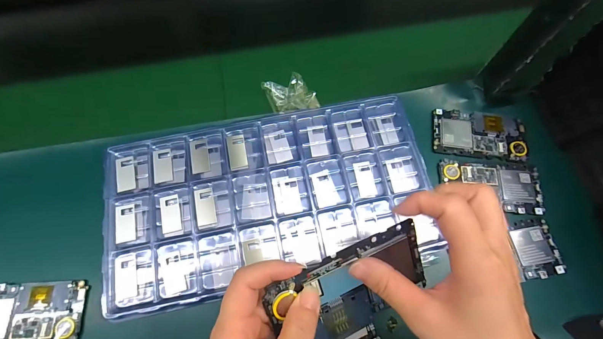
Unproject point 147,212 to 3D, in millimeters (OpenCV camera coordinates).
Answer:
(-186, 52, 350)

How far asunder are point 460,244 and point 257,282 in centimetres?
12.4

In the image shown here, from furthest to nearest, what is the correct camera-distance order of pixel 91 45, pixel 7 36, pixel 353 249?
pixel 91 45 > pixel 7 36 > pixel 353 249

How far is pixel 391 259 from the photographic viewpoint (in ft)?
0.730

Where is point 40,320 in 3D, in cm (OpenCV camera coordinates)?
(-28.9, 16.8, 32.1)

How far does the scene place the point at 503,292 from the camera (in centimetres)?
15.8

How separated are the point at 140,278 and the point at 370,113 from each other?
34.6cm

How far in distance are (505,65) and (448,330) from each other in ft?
1.109

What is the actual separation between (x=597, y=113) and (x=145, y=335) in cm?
57.6

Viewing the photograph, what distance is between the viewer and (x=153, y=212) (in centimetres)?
34.2

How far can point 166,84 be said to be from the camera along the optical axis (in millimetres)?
869

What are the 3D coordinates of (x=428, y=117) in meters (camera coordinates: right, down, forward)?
(0.179, -0.074, 0.409)

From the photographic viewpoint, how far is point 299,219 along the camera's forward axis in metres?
0.344

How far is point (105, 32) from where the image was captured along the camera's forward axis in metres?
0.726

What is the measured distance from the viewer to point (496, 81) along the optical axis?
0.375 m

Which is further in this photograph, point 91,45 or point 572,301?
point 91,45

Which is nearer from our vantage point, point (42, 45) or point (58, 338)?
point (58, 338)

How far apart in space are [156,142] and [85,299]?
0.197 metres

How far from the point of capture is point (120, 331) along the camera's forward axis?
314mm

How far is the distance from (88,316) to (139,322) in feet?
0.206

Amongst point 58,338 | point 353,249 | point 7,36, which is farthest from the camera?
point 7,36

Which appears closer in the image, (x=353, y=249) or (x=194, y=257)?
(x=353, y=249)

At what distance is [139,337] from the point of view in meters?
0.316
